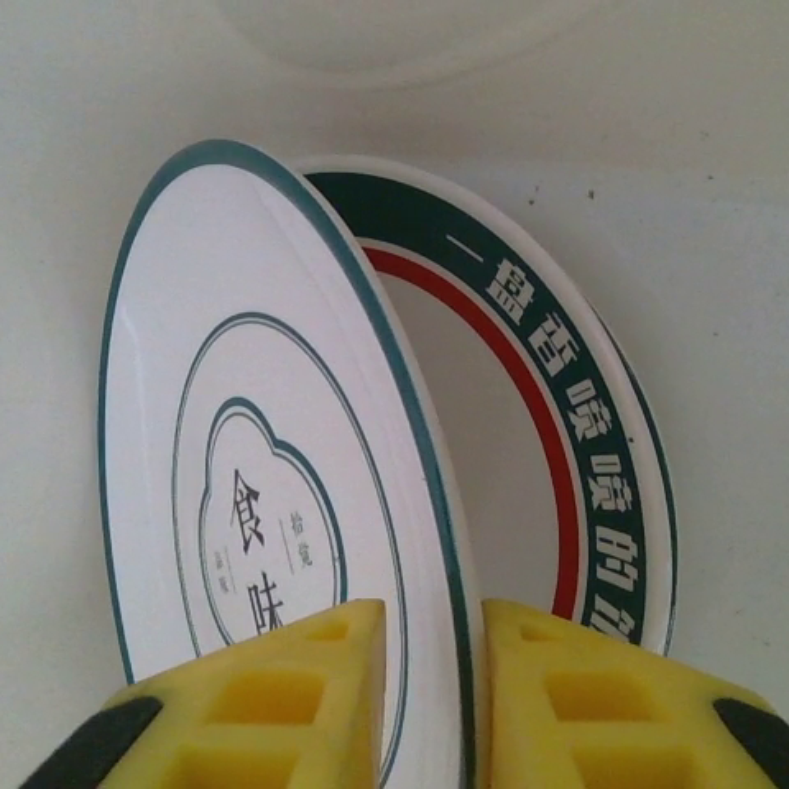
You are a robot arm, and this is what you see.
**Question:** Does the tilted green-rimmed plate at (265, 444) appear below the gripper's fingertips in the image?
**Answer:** no

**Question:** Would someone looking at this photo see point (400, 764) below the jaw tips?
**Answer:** yes

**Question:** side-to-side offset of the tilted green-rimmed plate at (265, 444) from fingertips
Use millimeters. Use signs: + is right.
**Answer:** -35

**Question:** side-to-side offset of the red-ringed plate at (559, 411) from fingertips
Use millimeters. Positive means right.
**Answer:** 27

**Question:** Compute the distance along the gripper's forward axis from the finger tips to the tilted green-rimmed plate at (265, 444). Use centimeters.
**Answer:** 4.7

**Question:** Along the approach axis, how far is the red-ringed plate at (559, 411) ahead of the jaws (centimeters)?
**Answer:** 5.5

